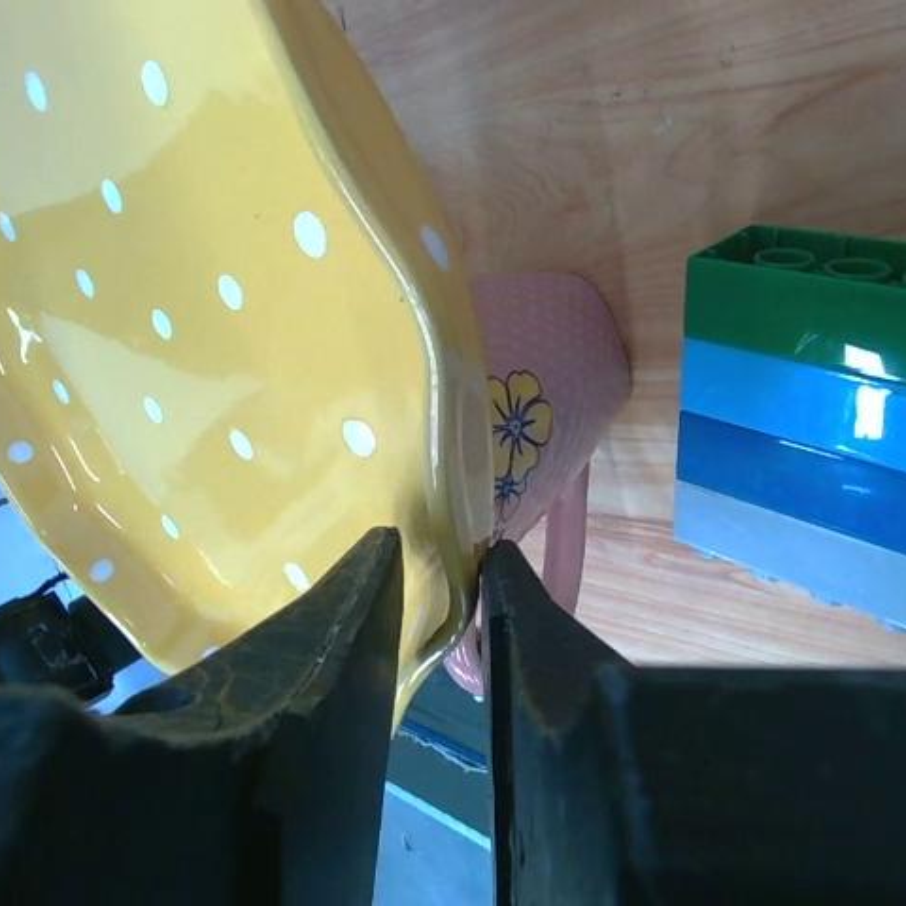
Q1. Which way must you shift to be aligned with the pink flowered mug at pixel x=552, y=340: left or right?
A1. right

Q2. how far do the fingers have to go forward to get to the yellow plate at pixel x=134, y=165
Report lengths in centimetres.
A2. 6.6

Q3. Quick one: lateral offset from the jaws to the yellow plate at pixel x=134, y=165 (centimetres)?
A3. 6.2 to the left

Q4. How far does the hand need to go straight ahead to be even with the pink flowered mug at pixel x=552, y=340 (centimetres)?
A4. 7.1

